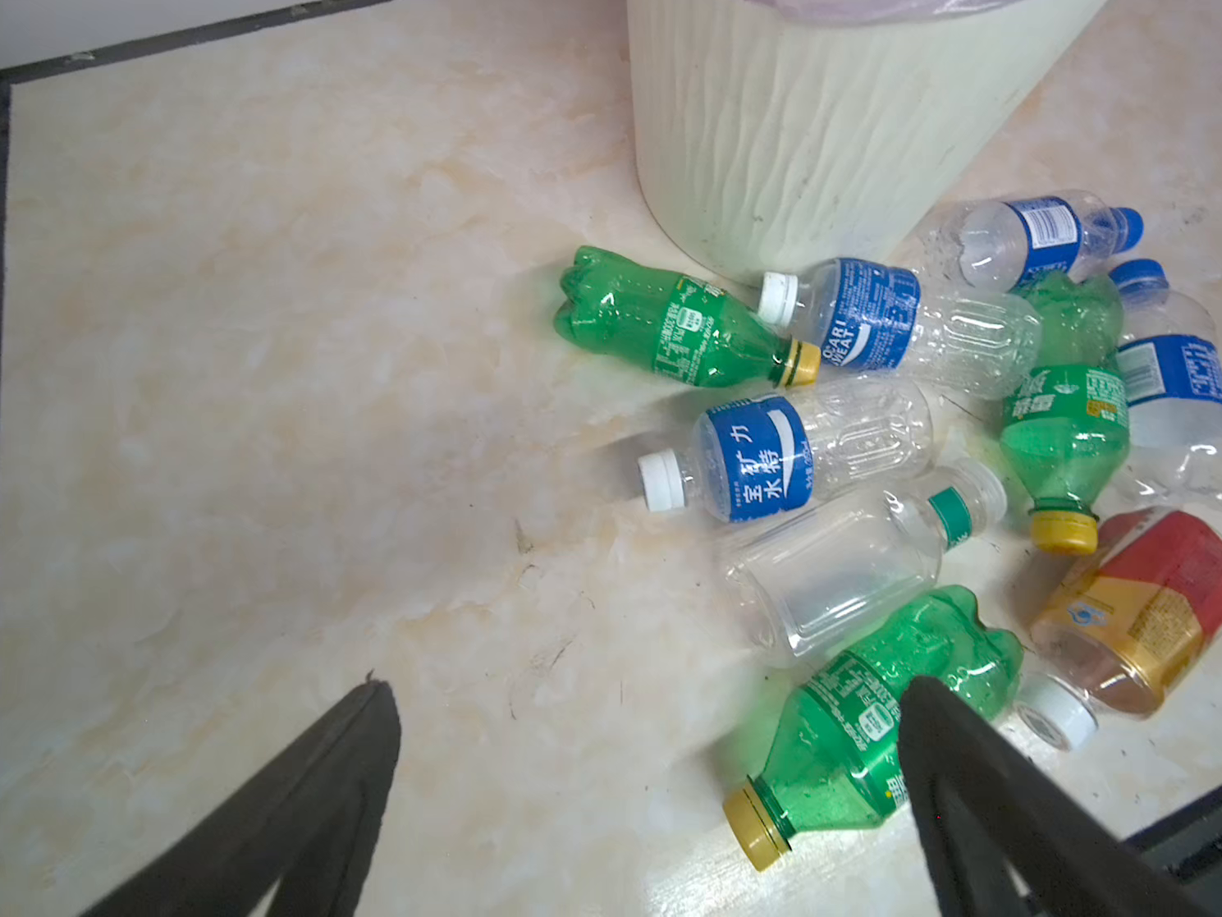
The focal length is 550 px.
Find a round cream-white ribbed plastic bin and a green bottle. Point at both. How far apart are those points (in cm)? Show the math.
Round cream-white ribbed plastic bin: pixel (806, 131), depth ≈ 25.7 cm
Green bottle: pixel (827, 785), depth ≈ 24.9 cm
Difference across the image ≈ 28.0 cm
Depth difference = 25.7 − 24.9 = 0.8 cm
Total distance = √(difference across the image² + depth difference²) = √(28.0² + 0.8²) = 28.0 cm
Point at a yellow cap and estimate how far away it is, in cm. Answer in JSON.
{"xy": [757, 832], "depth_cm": 24.8}
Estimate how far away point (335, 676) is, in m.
0.30
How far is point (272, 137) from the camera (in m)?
0.42
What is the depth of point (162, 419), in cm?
34.6
